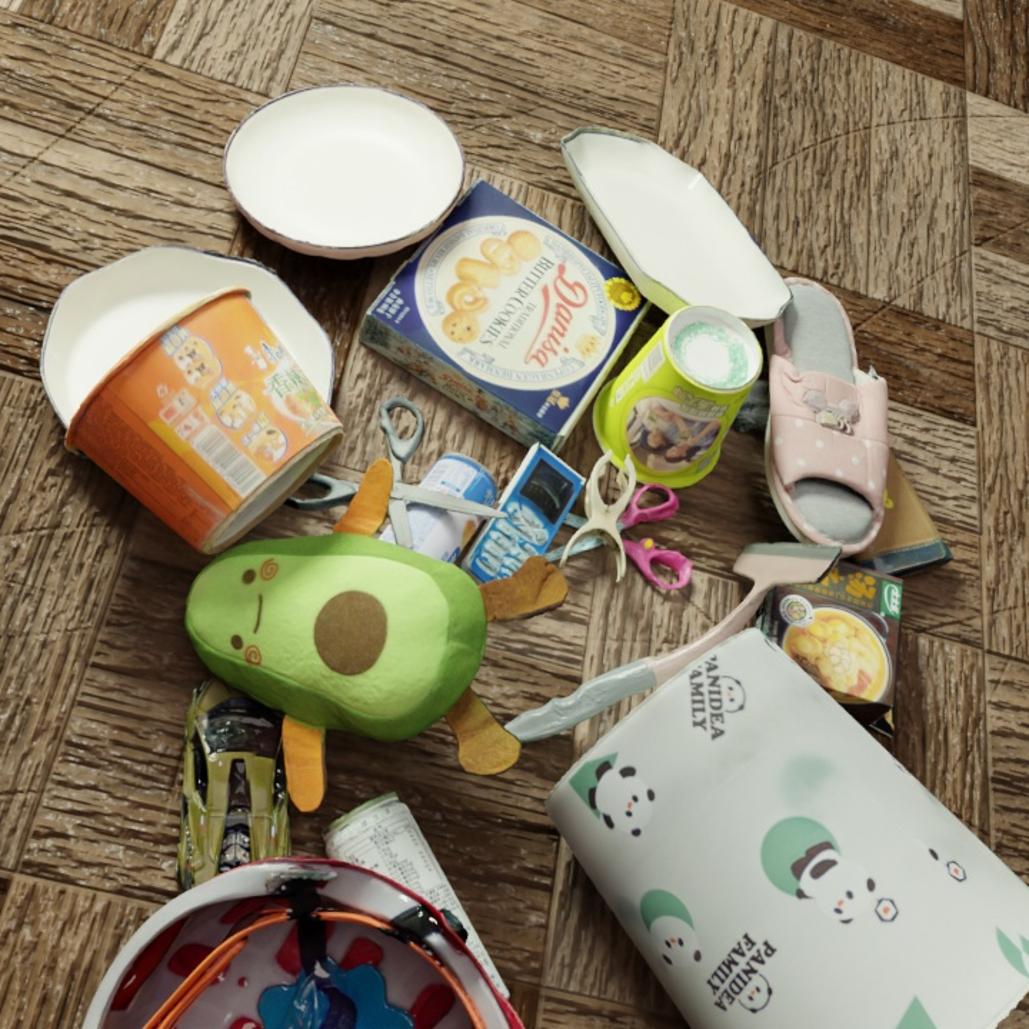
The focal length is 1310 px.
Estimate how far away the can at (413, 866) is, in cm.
81.0
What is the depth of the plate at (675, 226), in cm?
110.9
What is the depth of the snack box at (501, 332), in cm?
105.6
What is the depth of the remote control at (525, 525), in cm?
97.4
